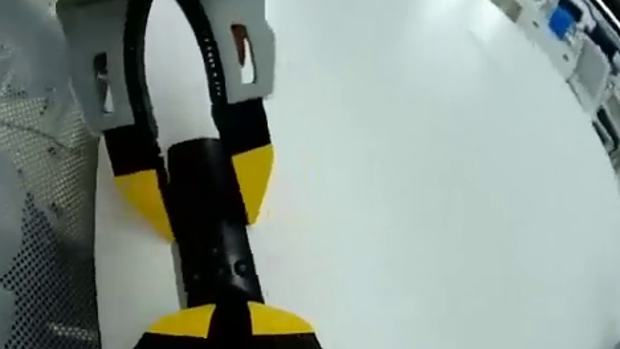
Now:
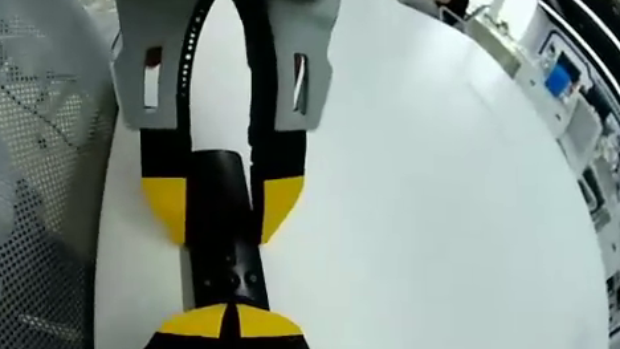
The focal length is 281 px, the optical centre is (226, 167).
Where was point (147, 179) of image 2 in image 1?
[119, 178]
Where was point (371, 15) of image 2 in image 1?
out of view
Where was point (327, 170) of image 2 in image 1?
[323, 139]
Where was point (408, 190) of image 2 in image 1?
[413, 154]
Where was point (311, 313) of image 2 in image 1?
[311, 292]
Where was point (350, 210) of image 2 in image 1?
[349, 182]
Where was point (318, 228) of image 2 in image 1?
[314, 206]
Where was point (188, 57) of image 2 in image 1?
[133, 56]
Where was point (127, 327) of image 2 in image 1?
[130, 326]
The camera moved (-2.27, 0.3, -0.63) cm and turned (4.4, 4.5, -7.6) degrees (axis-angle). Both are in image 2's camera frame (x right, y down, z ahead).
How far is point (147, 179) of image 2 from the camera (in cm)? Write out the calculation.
In image 1: (119, 178)
Lens distortion: small
Without the rotation = (119, 178) rotated by (-4.4, -4.5, 7.6) degrees = (90, 184)
Shift in x = 90 - 147 = -57 px
Pixels from centre = 90 - 226 = -136 px
Depth = (focal length * move right - pixels from centre * move ahead) / shift = (281 * (-2.27) - (-136) * (-0.63)) / (-57) = (-637.87 - 85.68) / (-57) = -723.55 / (-57) = 12.7 cm
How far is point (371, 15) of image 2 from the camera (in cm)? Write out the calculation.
In image 1: out of view, so can't triangulate
Depth: about 46.5 cm
